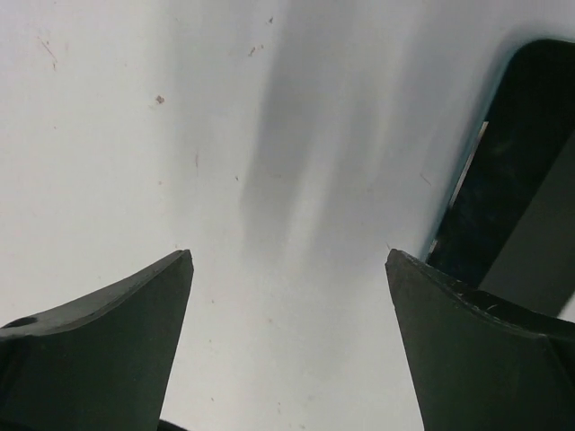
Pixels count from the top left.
Q1. distance from point <179, 279> to point <513, 186>, in m?
A1. 0.149 metres

Q2. I need the actual distance from point <41, 372> to point <27, 102>, not the on-screen one. Give it in m.
A2. 0.206 metres

Q3. Find how much deeper point <121, 78> is than point <179, 279> in this image. Give it in m.
A3. 0.053 metres

Q4. Tell me the distance between the camera and point <41, 372>. Give it in m.
A4. 0.061 metres

Q5. what is distance between point <87, 57> and point <121, 78>
Give it in m.
A5. 0.022 metres

Q6. Tell me how far into the scene point <87, 57> sits, measured from the camera. Give it in m.
A6. 0.187 metres

Q7. For this image, determine the depth of point <27, 102>. Give it in m.
A7. 0.206 metres

